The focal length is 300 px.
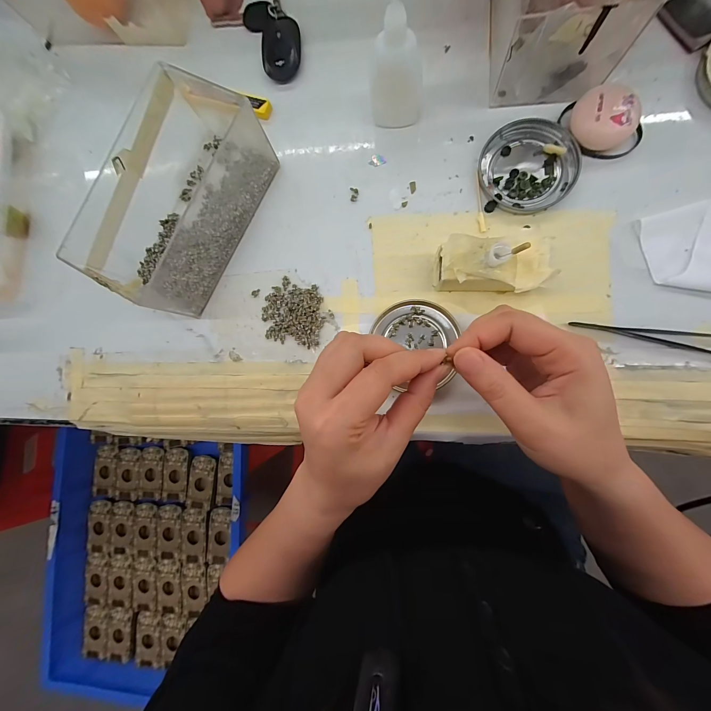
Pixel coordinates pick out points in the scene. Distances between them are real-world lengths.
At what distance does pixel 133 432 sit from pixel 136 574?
1.548 feet

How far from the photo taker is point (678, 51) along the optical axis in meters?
0.249

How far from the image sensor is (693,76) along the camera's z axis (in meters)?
0.248

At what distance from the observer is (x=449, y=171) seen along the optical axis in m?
0.274

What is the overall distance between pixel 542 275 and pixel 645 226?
0.356ft

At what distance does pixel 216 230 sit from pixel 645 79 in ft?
1.287

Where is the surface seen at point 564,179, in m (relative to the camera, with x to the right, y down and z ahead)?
(0.180, -0.151, 0.259)

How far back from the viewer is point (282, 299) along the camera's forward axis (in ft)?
0.932

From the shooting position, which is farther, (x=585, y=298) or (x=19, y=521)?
(x=19, y=521)

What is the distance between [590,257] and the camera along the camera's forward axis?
25.4cm

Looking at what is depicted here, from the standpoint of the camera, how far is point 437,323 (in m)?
0.264

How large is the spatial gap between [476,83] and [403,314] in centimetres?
22.4

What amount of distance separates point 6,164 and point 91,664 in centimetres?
83.8

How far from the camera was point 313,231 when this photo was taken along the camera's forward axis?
0.949 feet

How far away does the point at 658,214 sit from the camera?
0.244 meters

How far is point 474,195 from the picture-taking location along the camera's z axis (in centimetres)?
26.8

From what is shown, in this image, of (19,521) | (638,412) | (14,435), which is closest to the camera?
(638,412)

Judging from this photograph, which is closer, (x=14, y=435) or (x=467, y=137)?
(x=467, y=137)

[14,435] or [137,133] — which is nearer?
[137,133]

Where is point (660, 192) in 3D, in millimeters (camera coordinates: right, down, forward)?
(250, -133, 247)

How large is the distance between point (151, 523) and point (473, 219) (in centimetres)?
74.3

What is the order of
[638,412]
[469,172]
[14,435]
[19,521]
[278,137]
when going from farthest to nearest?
[19,521] → [14,435] → [278,137] → [469,172] → [638,412]

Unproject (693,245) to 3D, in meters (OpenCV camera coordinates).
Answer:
(0.269, -0.087, 0.240)
